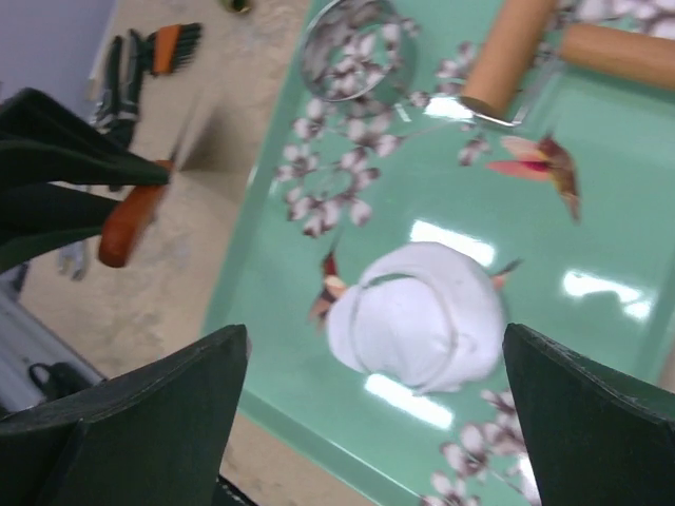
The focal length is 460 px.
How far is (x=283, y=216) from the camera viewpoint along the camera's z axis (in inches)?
14.75

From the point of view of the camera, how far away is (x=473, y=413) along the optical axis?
10.91 inches

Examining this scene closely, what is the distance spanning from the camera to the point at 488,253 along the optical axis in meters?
0.28

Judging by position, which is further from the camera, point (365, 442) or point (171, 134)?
point (171, 134)

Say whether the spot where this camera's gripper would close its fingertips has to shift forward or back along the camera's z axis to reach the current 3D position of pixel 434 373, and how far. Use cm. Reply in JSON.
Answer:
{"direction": "forward", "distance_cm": 14.0}

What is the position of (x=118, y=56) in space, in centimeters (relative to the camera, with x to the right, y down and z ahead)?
(-23.8, -21.5, 52.3)

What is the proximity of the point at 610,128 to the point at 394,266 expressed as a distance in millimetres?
156

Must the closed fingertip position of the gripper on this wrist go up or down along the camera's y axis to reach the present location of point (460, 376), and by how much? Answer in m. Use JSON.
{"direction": "down", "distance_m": 0.049}

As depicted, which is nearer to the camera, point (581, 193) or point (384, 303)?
point (581, 193)

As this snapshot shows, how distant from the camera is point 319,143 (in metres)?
0.36

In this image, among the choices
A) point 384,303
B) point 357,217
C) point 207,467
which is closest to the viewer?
point 207,467

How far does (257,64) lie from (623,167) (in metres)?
0.31

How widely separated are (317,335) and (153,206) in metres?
0.14

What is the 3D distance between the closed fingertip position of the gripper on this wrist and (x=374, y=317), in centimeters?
16.9

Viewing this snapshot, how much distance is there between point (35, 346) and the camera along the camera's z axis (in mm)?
536

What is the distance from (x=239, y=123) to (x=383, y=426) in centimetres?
28.3

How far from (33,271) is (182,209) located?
0.809 feet

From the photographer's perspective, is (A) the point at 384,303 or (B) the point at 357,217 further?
(B) the point at 357,217

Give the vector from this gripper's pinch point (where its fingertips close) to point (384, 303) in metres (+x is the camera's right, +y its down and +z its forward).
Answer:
(0.021, 0.006, 0.164)

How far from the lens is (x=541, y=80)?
0.915 feet

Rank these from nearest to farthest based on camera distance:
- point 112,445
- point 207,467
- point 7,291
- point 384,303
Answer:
point 112,445
point 207,467
point 384,303
point 7,291

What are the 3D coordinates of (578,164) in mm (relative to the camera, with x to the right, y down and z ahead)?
(144, -53, 262)

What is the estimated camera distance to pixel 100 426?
0.07 metres

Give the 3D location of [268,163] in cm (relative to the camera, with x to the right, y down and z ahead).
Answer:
(-5.5, -7.3, 38.2)

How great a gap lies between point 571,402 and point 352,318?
238mm

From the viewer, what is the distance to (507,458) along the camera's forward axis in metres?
0.26

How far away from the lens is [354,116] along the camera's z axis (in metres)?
0.35
